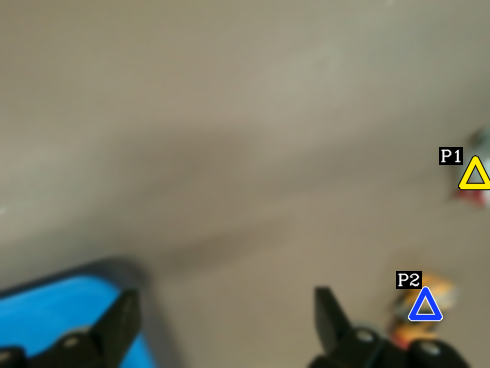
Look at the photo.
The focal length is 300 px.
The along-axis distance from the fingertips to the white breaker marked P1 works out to 11 centimetres.
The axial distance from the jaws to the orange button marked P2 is 12 centimetres.
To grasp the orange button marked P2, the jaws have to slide right.
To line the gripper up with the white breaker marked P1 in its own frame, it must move 6 centimetres up.
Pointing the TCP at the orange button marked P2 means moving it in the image down.
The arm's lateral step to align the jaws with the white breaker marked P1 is 22 centimetres to the right.
